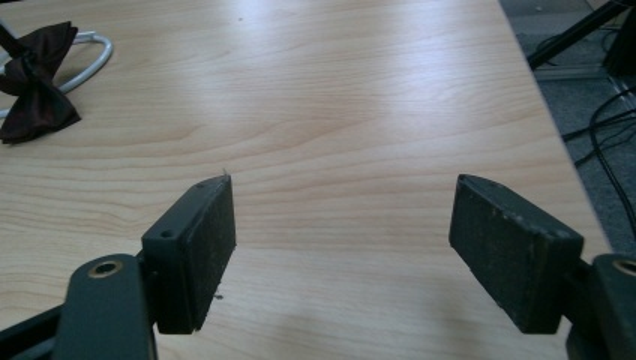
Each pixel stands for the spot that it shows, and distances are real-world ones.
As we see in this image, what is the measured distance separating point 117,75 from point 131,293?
29.0cm

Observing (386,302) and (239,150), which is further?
(239,150)

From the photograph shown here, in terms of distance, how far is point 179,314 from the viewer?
7.0 cm

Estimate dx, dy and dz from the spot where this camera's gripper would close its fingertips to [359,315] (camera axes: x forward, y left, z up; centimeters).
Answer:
(0.7, -0.7, -4.3)

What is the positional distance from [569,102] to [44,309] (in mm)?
1286

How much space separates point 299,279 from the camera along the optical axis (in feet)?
0.435

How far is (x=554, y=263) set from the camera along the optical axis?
6.6 centimetres

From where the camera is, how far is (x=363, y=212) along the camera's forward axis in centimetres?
14.8

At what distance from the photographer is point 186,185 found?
0.179 m

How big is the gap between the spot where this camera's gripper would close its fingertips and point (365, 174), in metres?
0.052

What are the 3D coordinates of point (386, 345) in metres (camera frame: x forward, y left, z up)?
(0.111, -0.024, -0.057)

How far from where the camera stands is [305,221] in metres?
0.150

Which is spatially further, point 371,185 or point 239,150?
point 239,150

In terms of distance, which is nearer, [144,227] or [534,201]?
[534,201]

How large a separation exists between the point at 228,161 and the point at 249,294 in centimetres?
8.2

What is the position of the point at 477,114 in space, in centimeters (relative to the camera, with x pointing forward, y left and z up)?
(17.4, -8.6, 3.5)

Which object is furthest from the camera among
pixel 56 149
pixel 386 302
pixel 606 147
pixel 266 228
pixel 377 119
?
pixel 606 147

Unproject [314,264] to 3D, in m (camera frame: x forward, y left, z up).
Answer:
(0.136, 0.001, -0.035)

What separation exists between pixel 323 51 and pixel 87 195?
183mm

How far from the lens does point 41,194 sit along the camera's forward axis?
7.76 inches

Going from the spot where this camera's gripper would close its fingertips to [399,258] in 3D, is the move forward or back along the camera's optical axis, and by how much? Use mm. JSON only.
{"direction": "forward", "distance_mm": 18}

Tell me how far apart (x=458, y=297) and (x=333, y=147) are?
0.311 ft

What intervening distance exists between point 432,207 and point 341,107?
0.087m

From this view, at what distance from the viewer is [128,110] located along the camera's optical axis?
24.3 centimetres

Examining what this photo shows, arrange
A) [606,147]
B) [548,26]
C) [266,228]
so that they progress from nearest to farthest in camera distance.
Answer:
[266,228] → [606,147] → [548,26]

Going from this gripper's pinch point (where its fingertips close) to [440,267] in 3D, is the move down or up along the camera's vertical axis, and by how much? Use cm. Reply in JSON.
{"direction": "down", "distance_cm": 2.7}

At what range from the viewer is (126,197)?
181mm
